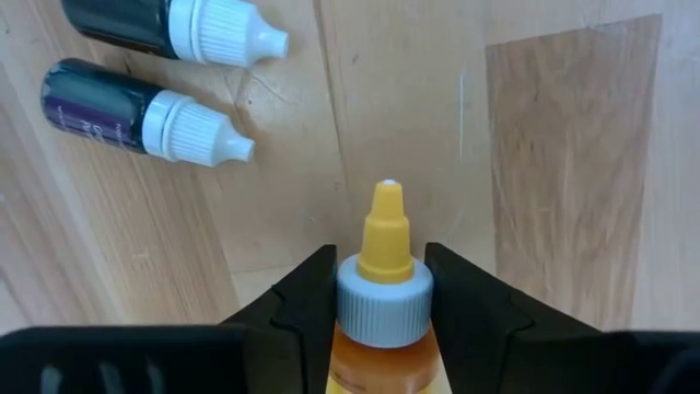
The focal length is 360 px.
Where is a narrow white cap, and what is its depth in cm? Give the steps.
Pixel: (222, 34)
Opposite edges: (170, 33), (287, 33)
Size in pixels = 287 - 170 = 117 px
Real size ≈ 2.6 cm
Distance from the camera = focal length · real size / size in pixels = 360 · 2.6 / 117 = 8.0 cm
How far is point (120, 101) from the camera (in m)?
0.083
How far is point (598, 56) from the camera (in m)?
0.096
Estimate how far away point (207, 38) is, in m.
0.080
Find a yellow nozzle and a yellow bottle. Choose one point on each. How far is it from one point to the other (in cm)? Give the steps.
Yellow nozzle: at (385, 264), depth ≈ 8.8 cm
Yellow bottle: at (385, 357), depth ≈ 8.8 cm
Difference in the image plane ≈ 2.3 cm
Depth difference = 8.8 - 8.8 = 0.0 cm
Straight-line distance = √(difference in the image plane² + depth difference²) = √(2.3² + 0.0²) = 2.3 cm
